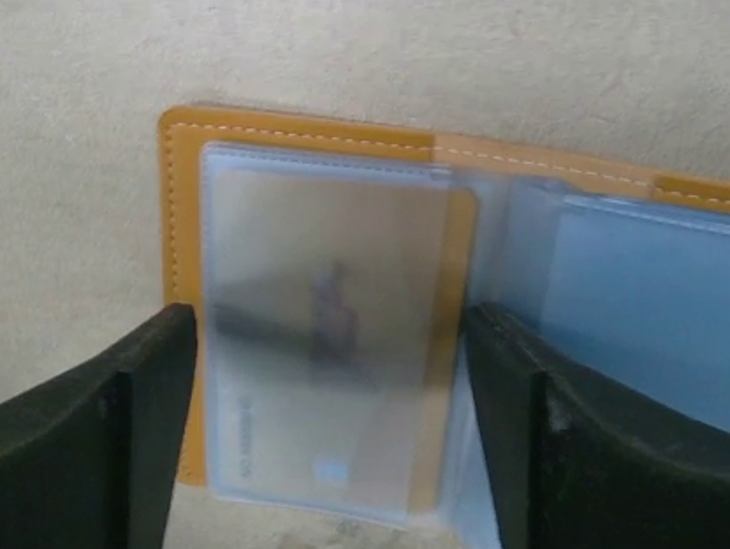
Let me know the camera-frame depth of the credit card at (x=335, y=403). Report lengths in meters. About 0.171 m from the camera.
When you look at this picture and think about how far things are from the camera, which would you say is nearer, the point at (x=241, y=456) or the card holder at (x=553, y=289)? The card holder at (x=553, y=289) is nearer the lens.
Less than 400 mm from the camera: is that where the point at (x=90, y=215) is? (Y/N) Y
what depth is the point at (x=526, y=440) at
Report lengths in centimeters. Around 11.0 cm.
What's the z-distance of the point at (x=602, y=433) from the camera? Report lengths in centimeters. The depth is 8.1 cm.
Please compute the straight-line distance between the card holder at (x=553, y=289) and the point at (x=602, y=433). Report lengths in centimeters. 6.2 cm
